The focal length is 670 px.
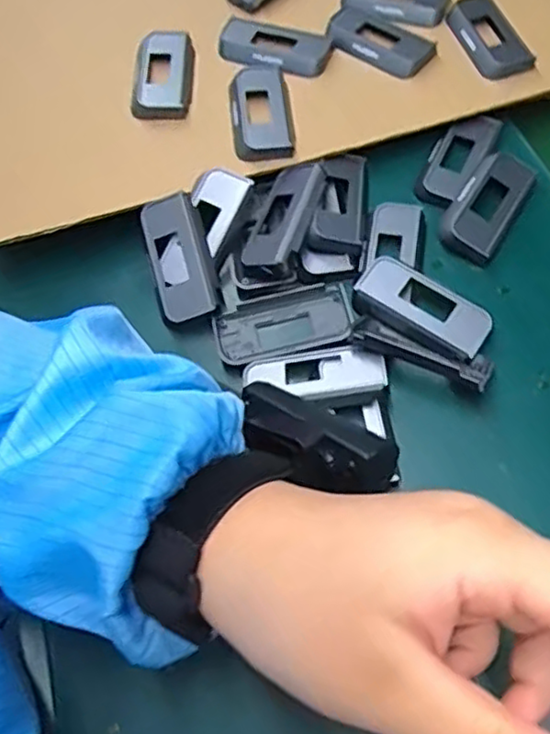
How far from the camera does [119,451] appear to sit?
23.5 centimetres

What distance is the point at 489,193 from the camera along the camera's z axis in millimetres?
384

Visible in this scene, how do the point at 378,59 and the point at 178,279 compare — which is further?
the point at 378,59

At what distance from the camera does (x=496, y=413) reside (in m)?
0.34

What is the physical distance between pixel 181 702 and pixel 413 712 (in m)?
0.15

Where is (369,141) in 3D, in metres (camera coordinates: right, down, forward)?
(0.059, -0.140, 0.410)

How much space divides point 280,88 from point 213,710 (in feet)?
1.16

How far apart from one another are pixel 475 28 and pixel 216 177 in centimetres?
21.2

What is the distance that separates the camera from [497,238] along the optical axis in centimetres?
37.7

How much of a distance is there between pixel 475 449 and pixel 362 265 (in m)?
0.12

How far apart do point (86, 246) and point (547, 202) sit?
274 mm

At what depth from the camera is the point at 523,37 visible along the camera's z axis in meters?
0.42

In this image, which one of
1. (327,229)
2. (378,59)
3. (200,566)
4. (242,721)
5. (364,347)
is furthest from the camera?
(378,59)

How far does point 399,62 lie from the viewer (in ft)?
1.41

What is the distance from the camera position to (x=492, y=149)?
404 millimetres

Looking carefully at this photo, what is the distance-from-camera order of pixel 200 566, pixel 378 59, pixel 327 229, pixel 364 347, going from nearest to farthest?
pixel 200 566, pixel 364 347, pixel 327 229, pixel 378 59

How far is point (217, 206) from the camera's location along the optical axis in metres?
0.39

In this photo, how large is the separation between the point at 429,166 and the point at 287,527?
0.903 feet

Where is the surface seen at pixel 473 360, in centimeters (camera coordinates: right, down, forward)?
(10.5, -0.4, 34.6)

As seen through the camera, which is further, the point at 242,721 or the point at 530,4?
the point at 530,4

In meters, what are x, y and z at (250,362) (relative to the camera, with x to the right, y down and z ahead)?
(-0.013, -0.003, 0.367)

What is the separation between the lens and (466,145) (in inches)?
16.08

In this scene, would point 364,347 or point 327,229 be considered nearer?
point 364,347
